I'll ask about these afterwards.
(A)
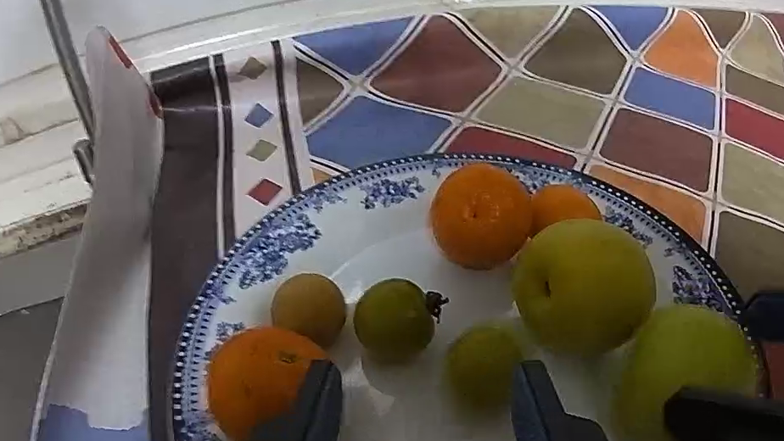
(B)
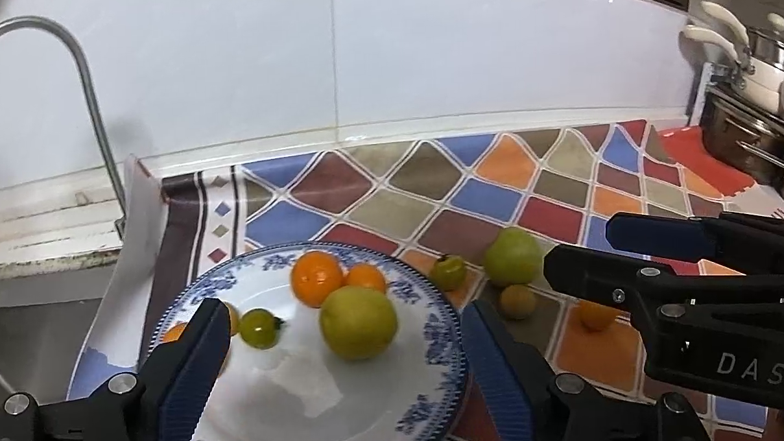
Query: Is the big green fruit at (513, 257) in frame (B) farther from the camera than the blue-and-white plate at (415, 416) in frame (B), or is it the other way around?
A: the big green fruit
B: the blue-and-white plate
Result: A
